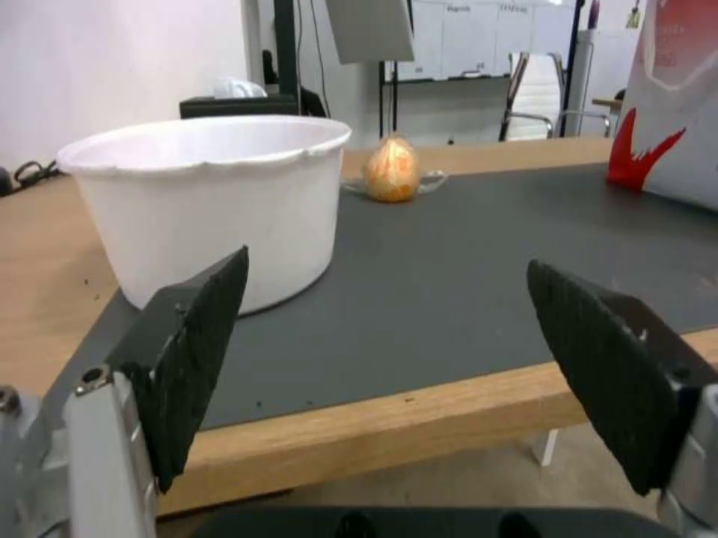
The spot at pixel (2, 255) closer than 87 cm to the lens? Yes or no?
yes

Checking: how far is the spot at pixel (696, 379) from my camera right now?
7.0 cm

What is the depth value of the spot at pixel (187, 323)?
8.8 cm

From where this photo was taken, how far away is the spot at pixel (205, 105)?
62.5 cm

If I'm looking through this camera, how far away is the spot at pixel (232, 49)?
72.2 cm

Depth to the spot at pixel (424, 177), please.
59.8 cm

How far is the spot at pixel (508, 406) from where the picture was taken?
20.8 cm

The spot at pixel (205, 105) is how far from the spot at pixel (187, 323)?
62.3 cm

